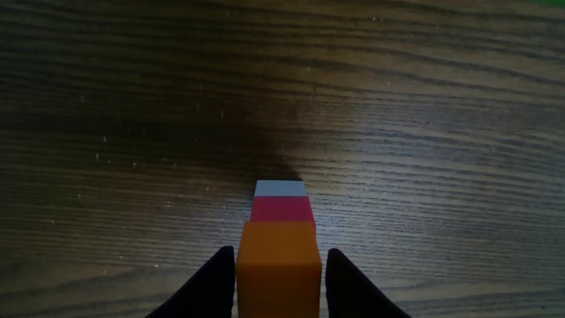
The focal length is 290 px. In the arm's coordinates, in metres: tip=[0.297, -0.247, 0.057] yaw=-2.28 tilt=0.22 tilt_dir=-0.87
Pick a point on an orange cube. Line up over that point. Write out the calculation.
Orange cube: at (278, 278)
Spot straight below the gripper: (277, 265)
Gap right in the picture ~ 0.001 m
Gap up in the picture ~ 0.002 m
Picture right, in the arm's axes = (cos(yaw), sin(yaw)) = (cos(-2.28), sin(-2.28)) = (-0.651, -0.759)
Picture up, in the arm's axes = (-sin(yaw), cos(yaw)) = (0.759, -0.651)
Move = gap right * picture right + gap up * picture up = 0.001 * (-0.651, -0.759) + 0.002 * (0.759, -0.651) = (0.001, -0.002) m
Target = tip + move = (0.297, -0.247) + (0.001, -0.002) = (0.298, -0.249) m
Length of the move = sqrt(0.001**2 + (-0.002)**2) = 0.002 m
Lined up to begin with (within 0.02 m)? 0.002 < 0.02, so yes
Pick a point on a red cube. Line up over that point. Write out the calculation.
Red cube: at (282, 209)
Spot straight below the gripper: (277, 265)
Gap right in the picture ~ 0.003 m
Gap up in the picture ~ 0.009 m
Picture right, in the arm's axes = (cos(yaw), sin(yaw)) = (cos(-2.28), sin(-2.28)) = (-0.651, -0.759)
Picture up, in the arm's axes = (-sin(yaw), cos(yaw)) = (0.759, -0.651)
Move = gap right * picture right + gap up * picture up = 0.003 * (-0.651, -0.759) + 0.009 * (0.759, -0.651) = (0.005, -0.008) m
Target = tip + move = (0.297, -0.247) + (0.005, -0.008) = (0.302, -0.255) m
Length of the move = sqrt(0.005**2 + (-0.008)**2) = 0.009 m
Lined up to begin with (within 0.02 m)? 0.009 < 0.02, so yes
